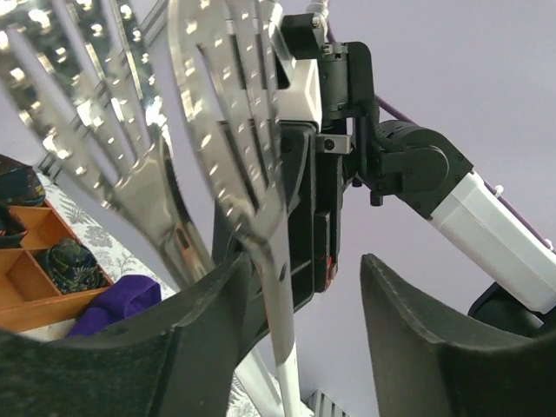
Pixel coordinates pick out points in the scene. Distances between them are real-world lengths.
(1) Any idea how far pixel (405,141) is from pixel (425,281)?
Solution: 52.9cm
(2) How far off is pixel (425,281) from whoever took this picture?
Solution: 72.8cm
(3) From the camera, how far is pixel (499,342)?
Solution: 5.9cm
